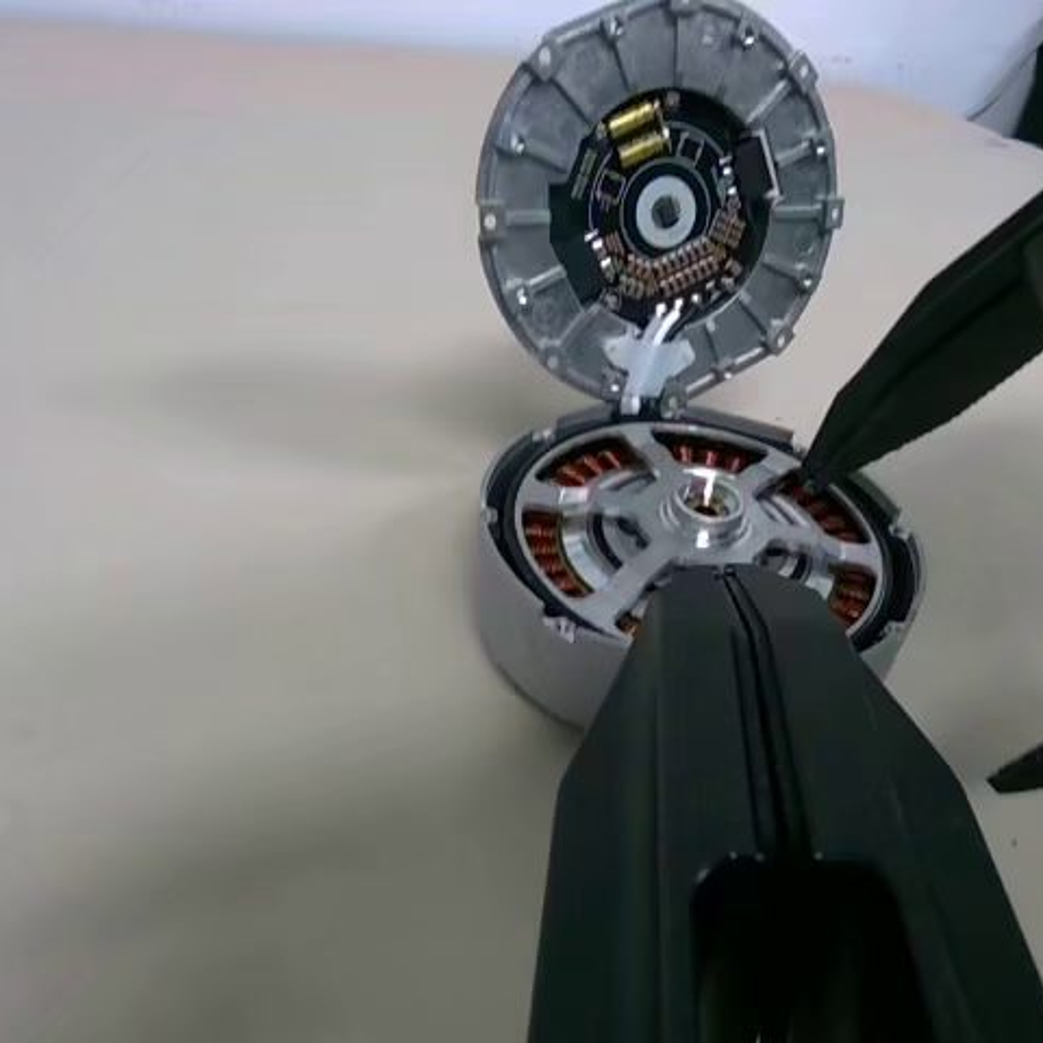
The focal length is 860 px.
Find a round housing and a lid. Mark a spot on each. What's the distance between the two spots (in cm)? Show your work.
Round housing: pixel (602, 500), depth ≈ 18.2 cm
Lid: pixel (657, 185), depth ≈ 19.7 cm
Gap across the image ≈ 7.5 cm
Depth gap = 19.7 - 18.2 = 1.5 cm
Straight-line distance = √(gap across the image² + depth gap²) = √(7.5² + 1.5²) = 7.6 cm
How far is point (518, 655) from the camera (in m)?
0.16
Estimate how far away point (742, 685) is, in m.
0.07
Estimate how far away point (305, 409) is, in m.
0.23
